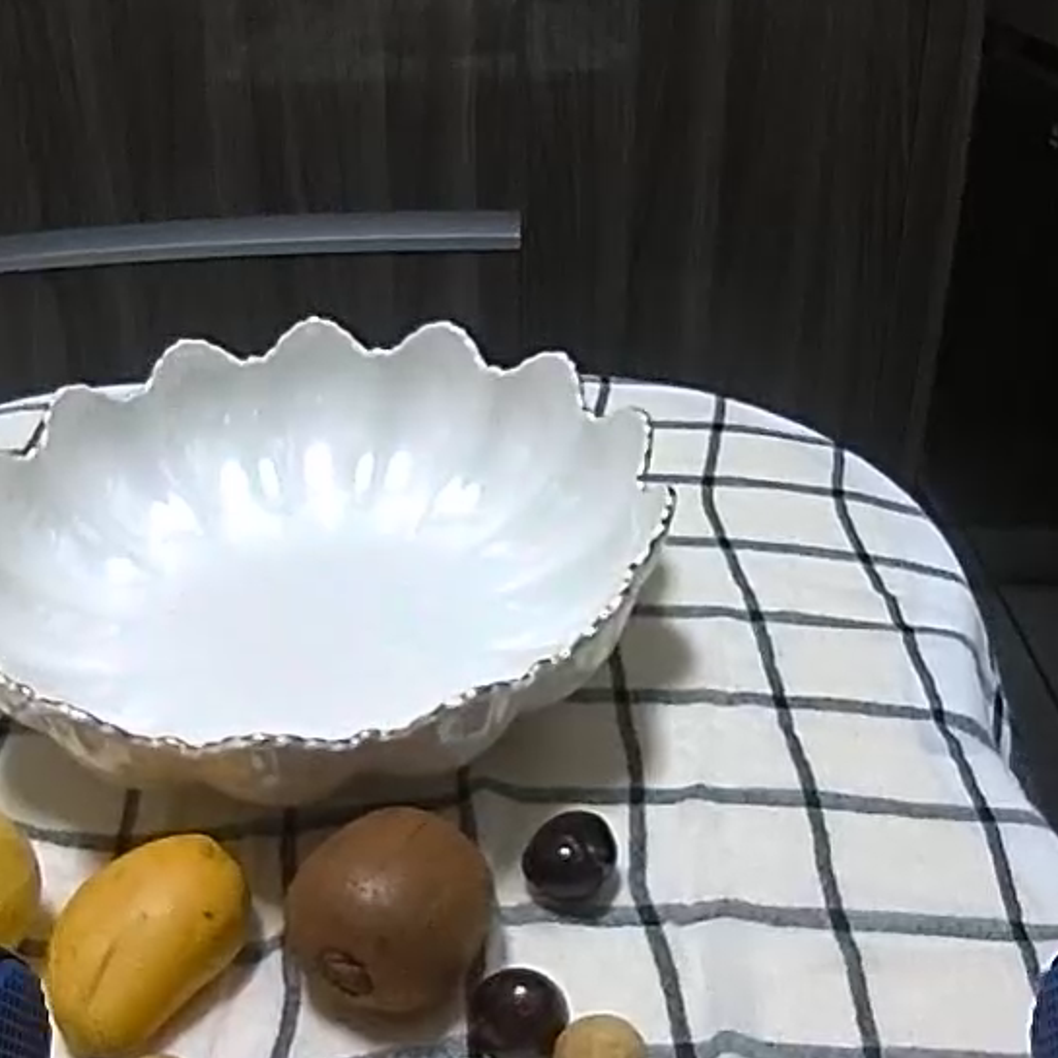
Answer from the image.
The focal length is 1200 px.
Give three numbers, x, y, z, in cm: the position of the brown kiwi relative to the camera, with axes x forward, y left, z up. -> (31.3, 4.1, -8.4)
